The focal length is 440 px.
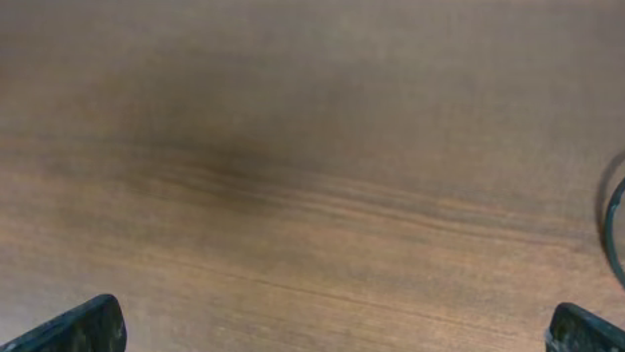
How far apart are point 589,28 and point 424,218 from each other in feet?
0.903

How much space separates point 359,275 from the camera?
357 millimetres

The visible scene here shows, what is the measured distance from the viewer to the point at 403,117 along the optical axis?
0.416 metres

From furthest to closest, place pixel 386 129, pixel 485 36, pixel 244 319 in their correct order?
pixel 485 36
pixel 386 129
pixel 244 319

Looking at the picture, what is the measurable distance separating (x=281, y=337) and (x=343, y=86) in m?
0.247

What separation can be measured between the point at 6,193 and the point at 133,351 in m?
0.222

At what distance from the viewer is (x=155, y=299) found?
0.377 meters

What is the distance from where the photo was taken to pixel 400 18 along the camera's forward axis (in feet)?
1.549

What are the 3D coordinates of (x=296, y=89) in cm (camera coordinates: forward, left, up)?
(45.1, 1.6, 9.0)

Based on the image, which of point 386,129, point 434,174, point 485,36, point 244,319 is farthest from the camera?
point 485,36

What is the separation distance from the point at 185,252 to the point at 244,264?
5.6 cm

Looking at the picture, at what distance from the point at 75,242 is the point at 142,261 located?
72mm

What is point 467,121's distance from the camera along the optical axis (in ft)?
1.324

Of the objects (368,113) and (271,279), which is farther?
(368,113)

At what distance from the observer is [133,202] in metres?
0.421

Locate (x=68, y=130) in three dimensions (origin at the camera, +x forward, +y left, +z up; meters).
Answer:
(0.473, 0.257, 0.048)

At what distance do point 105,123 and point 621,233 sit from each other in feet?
1.635

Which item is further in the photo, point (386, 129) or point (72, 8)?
point (72, 8)

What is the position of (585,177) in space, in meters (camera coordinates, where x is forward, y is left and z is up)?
(0.361, -0.237, -0.001)

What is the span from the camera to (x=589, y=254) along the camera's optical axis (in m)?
0.333

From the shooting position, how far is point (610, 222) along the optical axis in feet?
1.108

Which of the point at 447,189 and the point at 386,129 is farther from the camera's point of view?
the point at 386,129

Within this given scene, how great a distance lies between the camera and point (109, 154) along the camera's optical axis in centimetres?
45.0
